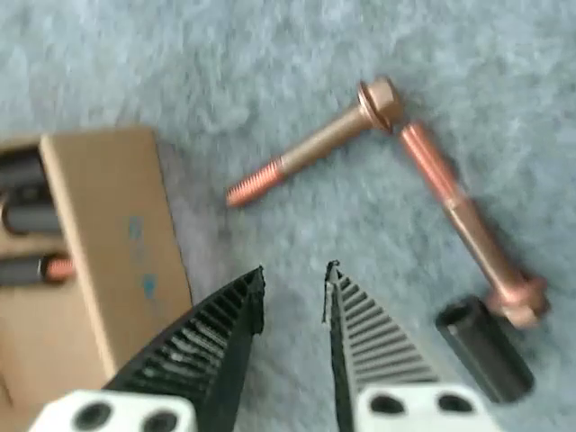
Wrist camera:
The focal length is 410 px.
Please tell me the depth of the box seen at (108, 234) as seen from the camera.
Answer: 14.4 cm.
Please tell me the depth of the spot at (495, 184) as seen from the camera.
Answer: 13.6 cm.
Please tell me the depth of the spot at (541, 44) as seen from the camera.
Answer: 12.2 cm.
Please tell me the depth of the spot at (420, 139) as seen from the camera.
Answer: 13.5 cm.
